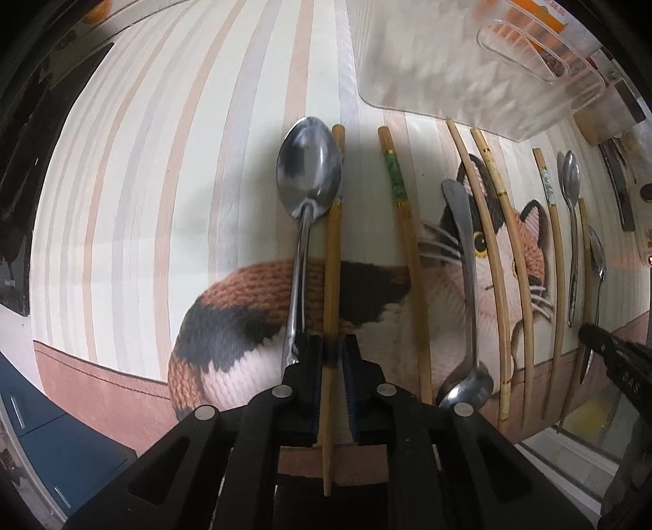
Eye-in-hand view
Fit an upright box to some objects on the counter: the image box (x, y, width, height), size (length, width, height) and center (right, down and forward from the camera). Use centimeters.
metal spoon: [276, 117, 65, 259]; [12.6, 3.1, 2.5]; [-0.9, -1.1, 11.9] cm

